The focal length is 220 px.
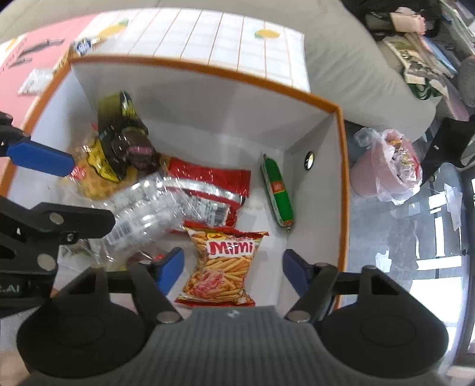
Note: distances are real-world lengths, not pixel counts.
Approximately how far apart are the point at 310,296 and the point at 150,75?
0.715ft

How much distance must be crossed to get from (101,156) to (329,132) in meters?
0.236

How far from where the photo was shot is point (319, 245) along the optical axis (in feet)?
0.602

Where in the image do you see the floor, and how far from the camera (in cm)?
[416,214], 85.9 cm

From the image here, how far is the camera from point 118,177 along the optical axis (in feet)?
0.667

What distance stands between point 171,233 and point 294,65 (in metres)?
0.365

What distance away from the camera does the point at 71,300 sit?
0.052 meters

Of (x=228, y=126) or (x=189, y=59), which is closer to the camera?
(x=228, y=126)

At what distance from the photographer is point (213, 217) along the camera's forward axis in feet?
0.725

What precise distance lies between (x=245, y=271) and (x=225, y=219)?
0.060 m

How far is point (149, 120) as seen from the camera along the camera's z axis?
25.8cm

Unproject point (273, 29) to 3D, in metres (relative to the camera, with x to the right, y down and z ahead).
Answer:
(0.088, -0.380, 0.382)

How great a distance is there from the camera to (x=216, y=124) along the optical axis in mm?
252

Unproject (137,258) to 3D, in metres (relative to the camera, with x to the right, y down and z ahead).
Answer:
(-0.093, 0.056, 0.196)

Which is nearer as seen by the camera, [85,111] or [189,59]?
[85,111]

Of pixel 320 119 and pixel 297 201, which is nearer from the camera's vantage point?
pixel 320 119

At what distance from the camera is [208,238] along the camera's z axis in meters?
0.199

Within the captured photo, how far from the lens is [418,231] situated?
844 millimetres
